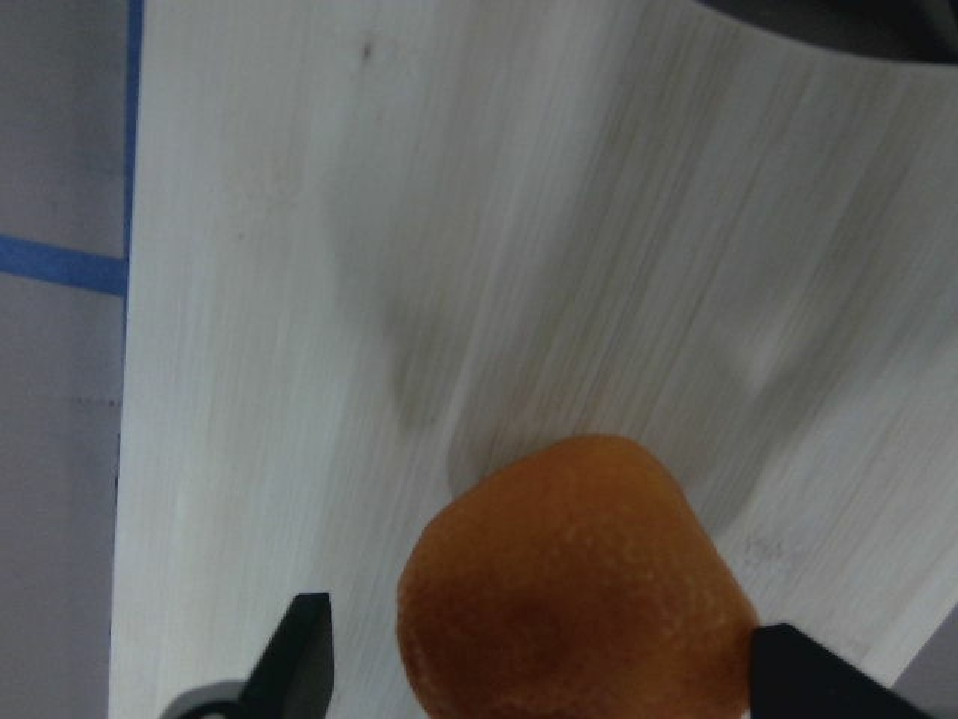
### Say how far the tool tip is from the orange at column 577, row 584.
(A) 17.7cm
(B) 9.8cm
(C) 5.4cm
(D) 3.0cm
D

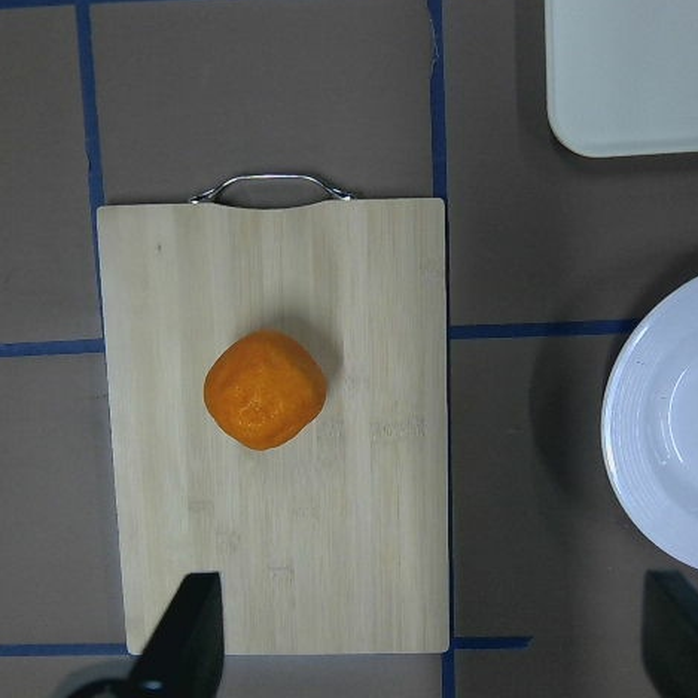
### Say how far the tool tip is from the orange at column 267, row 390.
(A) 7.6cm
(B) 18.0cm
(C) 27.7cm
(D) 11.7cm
C

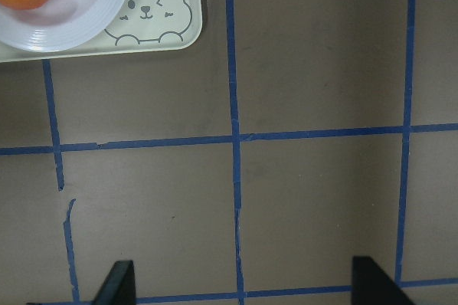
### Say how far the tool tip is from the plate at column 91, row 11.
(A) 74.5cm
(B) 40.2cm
B

